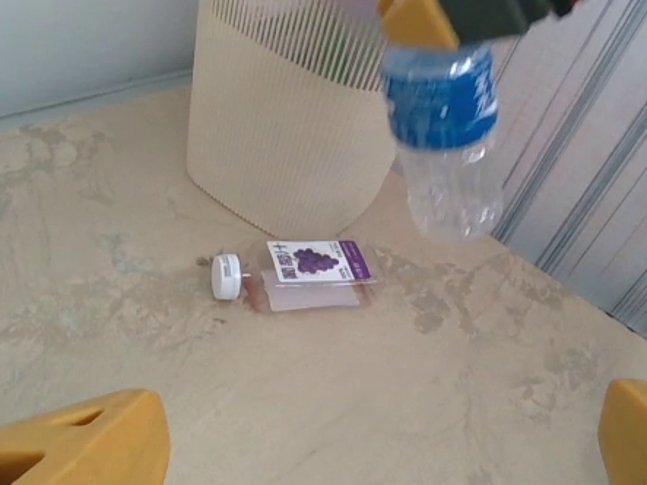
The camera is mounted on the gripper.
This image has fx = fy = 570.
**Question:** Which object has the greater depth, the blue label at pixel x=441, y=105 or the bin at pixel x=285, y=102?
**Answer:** the bin

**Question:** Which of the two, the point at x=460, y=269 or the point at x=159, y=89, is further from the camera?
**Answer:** the point at x=159, y=89

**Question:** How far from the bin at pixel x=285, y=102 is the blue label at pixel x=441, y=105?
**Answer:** 8.5 inches

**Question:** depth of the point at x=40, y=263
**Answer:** 20.0 inches

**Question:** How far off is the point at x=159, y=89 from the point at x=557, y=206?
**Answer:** 22.4 inches

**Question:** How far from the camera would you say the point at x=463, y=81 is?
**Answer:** 11.5 inches

